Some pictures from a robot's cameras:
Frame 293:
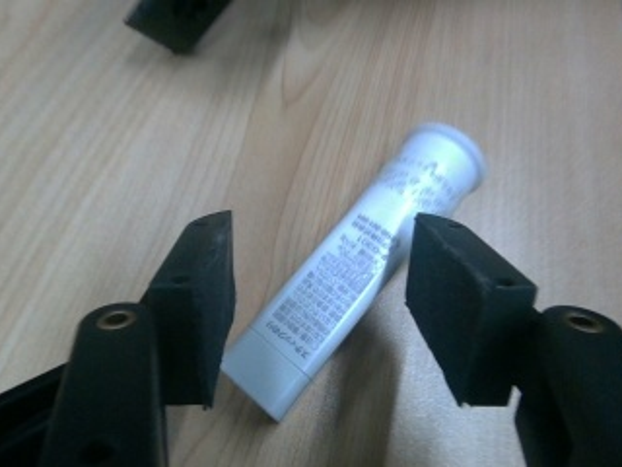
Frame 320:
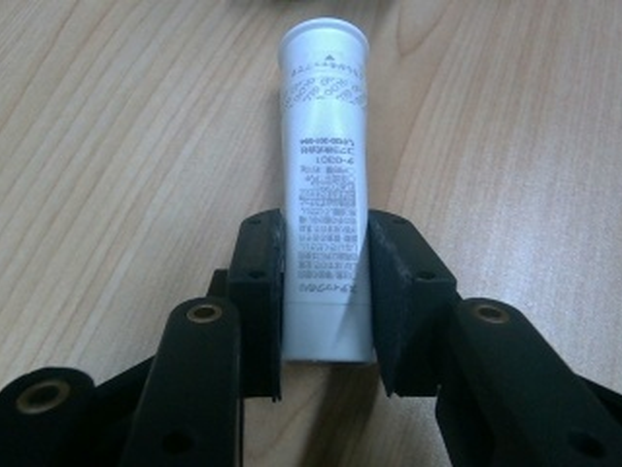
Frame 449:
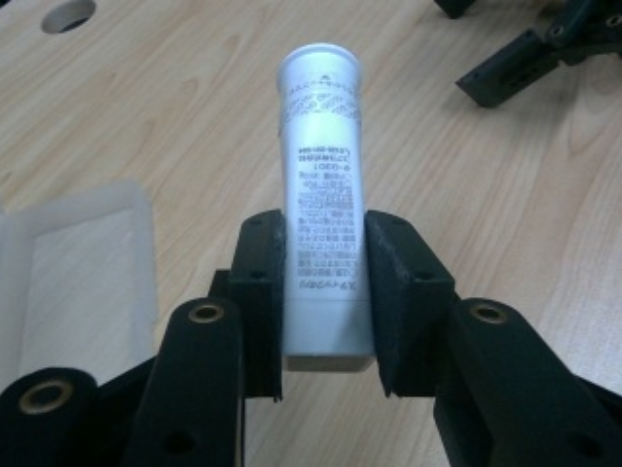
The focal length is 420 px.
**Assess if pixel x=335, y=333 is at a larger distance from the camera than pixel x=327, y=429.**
No.

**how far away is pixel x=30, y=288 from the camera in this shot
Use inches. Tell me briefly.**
Estimated at 8.0 inches.

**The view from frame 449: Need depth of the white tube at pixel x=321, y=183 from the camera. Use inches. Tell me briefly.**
Approximately 4.1 inches.

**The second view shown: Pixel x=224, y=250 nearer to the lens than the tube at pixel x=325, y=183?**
No.

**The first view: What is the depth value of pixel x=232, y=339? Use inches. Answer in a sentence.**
I'd estimate 4.6 inches.

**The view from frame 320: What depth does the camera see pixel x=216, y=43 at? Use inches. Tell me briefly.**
5.8 inches or so.

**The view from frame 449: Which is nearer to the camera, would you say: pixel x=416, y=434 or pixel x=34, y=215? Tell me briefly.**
Closer: pixel x=416, y=434

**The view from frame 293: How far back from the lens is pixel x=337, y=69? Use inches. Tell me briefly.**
Roughly 6.5 inches from the viewpoint.

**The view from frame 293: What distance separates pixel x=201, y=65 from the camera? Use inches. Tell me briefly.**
Looks like 6.4 inches.

